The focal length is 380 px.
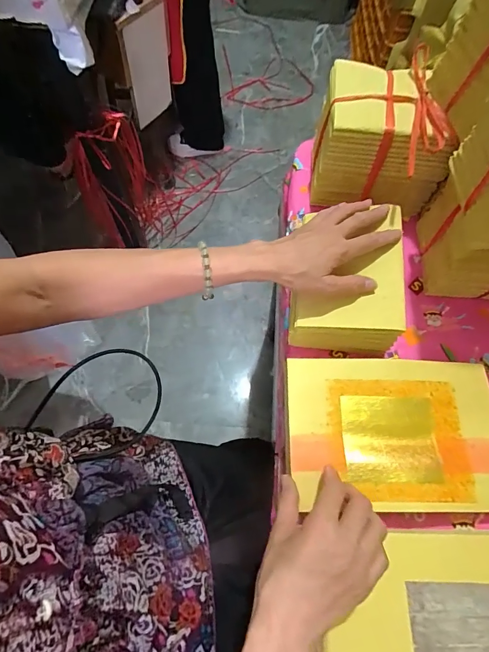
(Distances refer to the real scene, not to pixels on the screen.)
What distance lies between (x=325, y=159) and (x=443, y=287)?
22.6 centimetres

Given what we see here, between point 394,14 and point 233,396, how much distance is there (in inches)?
58.04

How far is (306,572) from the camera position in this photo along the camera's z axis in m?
0.29

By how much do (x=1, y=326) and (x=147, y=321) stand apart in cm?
98.1

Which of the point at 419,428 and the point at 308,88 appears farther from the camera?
the point at 308,88

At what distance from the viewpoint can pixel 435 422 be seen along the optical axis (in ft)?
1.36

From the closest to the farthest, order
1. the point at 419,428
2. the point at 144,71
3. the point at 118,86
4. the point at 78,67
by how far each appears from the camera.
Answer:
the point at 419,428
the point at 78,67
the point at 144,71
the point at 118,86

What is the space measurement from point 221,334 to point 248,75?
1.27m

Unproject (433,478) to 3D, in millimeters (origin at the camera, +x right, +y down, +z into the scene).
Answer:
(195, 158, 389)

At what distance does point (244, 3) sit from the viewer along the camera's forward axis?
1782mm

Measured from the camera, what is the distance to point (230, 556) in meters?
0.60

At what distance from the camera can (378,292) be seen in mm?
421

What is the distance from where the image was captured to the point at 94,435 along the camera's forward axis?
517 millimetres

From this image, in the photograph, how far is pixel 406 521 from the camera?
39.8 centimetres

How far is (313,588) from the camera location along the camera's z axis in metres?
0.28

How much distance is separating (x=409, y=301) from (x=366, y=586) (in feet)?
1.12

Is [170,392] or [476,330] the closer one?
[476,330]

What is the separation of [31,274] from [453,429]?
1.477 feet

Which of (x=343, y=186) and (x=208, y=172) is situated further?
(x=208, y=172)

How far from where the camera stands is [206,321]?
1.28 metres

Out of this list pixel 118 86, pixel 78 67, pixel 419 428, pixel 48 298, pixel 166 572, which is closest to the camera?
pixel 48 298

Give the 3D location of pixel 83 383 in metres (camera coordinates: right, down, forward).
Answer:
(-0.525, 0.188, 1.226)

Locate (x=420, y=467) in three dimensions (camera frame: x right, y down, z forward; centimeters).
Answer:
(18.4, 14.8, 39.4)
